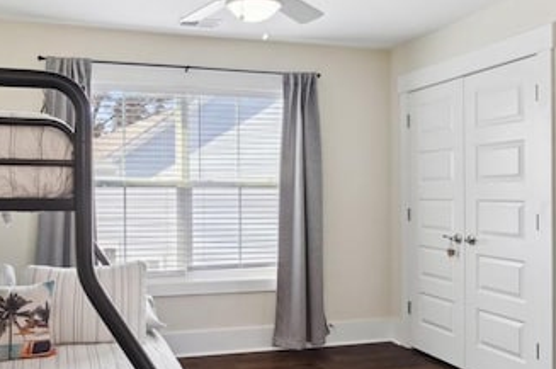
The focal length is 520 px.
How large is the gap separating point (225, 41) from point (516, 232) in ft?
7.74

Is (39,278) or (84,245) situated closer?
(84,245)

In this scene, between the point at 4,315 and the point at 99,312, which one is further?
the point at 4,315

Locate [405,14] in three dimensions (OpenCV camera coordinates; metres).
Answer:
(0.81, -1.12, 3.64)

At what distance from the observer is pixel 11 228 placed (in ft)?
11.2

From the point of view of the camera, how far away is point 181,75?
12.6 ft

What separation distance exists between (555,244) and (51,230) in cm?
304

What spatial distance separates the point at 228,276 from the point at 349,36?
6.69ft

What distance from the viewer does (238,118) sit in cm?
409

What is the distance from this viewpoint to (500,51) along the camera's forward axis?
11.3 feet

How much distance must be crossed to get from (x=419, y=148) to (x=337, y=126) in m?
0.64

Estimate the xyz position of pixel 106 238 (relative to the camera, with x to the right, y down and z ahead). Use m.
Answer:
(-1.26, 0.40, 3.67)

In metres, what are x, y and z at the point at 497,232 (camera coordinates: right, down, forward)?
(1.34, 0.30, 3.50)

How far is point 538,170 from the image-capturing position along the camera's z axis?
3.23 meters

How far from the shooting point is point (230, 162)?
405 cm

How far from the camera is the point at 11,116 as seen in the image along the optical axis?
110 centimetres

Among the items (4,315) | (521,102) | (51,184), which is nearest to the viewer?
(51,184)

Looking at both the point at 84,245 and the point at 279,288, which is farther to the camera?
the point at 279,288

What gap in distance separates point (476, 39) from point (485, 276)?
5.05 feet

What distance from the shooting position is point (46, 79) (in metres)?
1.18

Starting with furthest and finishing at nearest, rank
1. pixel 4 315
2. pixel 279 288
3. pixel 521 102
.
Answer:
pixel 279 288, pixel 521 102, pixel 4 315

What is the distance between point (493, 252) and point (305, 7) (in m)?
2.02

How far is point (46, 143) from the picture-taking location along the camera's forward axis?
1.14 m
